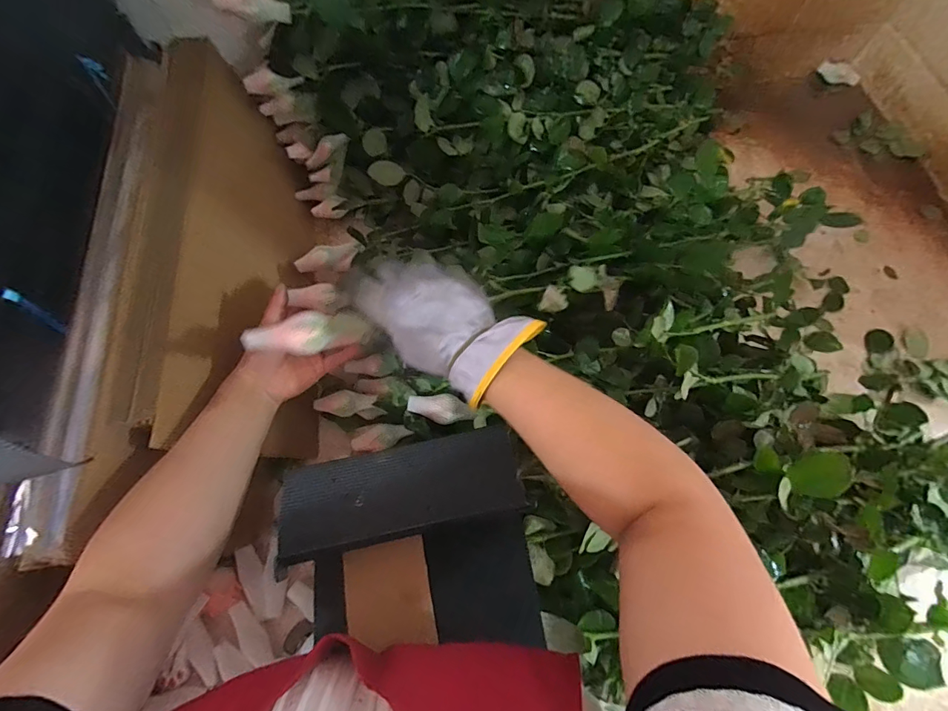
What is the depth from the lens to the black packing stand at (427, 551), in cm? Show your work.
Edge pixels: (276, 537), (526, 539)
Real size across the line of sight ≈ 22.9 cm
Size in the image = sqrt((526 - 276)^2 + (539 - 537)^2) = 250 px
Focal length ≈ 410 px
Depth = focal length * real size / size in the image = 410 * 22.9 / 250 = 37.6 cm
